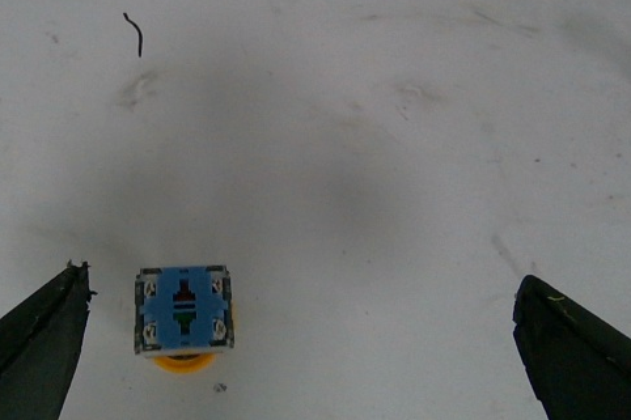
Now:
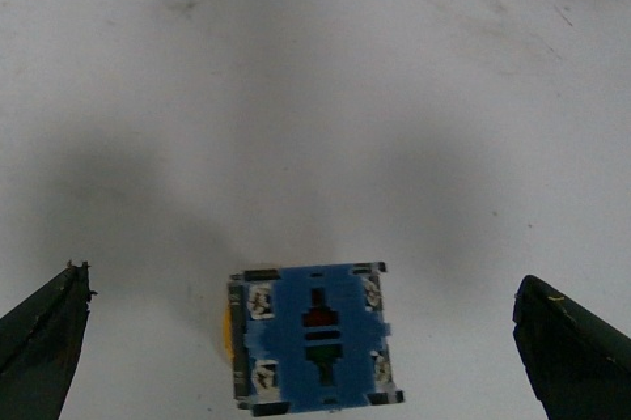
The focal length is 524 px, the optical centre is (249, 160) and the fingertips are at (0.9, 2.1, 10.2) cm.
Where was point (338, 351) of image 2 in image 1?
[193, 315]
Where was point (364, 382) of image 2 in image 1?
[207, 334]
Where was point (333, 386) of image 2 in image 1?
[188, 335]
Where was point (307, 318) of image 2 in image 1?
[176, 296]
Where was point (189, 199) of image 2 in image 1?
[124, 239]
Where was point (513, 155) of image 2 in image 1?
[359, 211]
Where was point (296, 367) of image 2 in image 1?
[167, 324]
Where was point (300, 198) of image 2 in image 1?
[205, 236]
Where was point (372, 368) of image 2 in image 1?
[213, 326]
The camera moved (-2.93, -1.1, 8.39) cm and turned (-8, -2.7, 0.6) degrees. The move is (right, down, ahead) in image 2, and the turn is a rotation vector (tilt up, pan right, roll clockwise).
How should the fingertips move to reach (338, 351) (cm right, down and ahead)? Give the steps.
Match in image 1: (193, 315)
Lens distortion: small
Corrected for the turn = (193, 315) rotated by (8, 2.7, -0.6) degrees = (220, 238)
Disparity in x = 220 - 338 = -118 px
Pixels from centre = 220 - 249 = -29 px
Depth = (focal length * move right - pixels from centre * move ahead) / disparity = (524 * (-2.93) - (-29) * 8.39) / (-118) = (-1535.32 - (-243.31)) / (-118) = -1292.01 / (-118) = 10.9 cm
Right of the camera = (x - centre x) * depth / focal length = (338 - 249) * 10.9 / 524 = 1.9 cm
Down from the camera = (y - centre y) * depth / focal length = (351 - 160) * 10.9 / 524 = 4.0 cm
Offset = (right, down, depth) - fingertips = (1.9, 4.0, 10.9) - (0.9, 2.1, 10.2) = (1.0, 1.9, 0.7) cm
If I closed now, would that point be between the fingertips? no
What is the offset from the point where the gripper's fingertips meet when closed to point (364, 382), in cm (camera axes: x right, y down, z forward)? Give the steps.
Match in image 1: (207, 334)
Lens distortion: small
Corrected for the turn = (207, 334) rotated by (8, 2.7, -0.6) degrees = (234, 256)
Disparity in x = 234 - 364 = -130 px
Pixels from centre = 234 - 249 = -15 px
Depth = (focal length * move right - pixels from centre * move ahead) / disparity = (524 * (-2.93) - (-15) * 8.39) / (-130) = (-1535.32 - (-125.85)) / (-130) = -1409.47 / (-130) = 10.8 cm
Right of the camera = (x - centre x) * depth / focal length = (364 - 249) * 10.8 / 524 = 2.4 cm
Down from the camera = (y - centre y) * depth / focal length = (382 - 160) * 10.8 / 524 = 4.6 cm
Offset = (right, down, depth) - fingertips = (2.4, 4.6, 10.8) - (0.9, 2.1, 10.2) = (1.5, 2.5, 0.6) cm
If I closed now, would that point be between the fingertips? no
